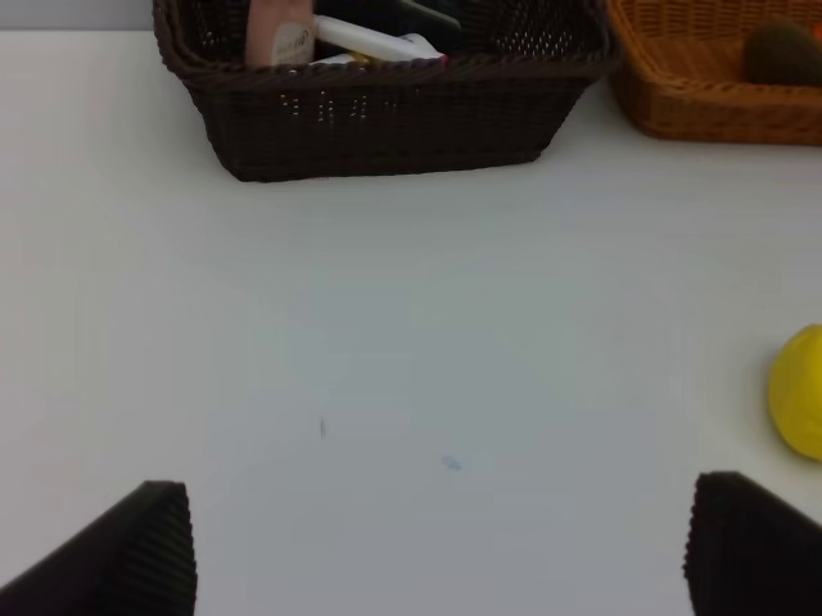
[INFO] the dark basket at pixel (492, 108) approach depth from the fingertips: 17 inches
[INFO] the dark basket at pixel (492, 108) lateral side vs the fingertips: right
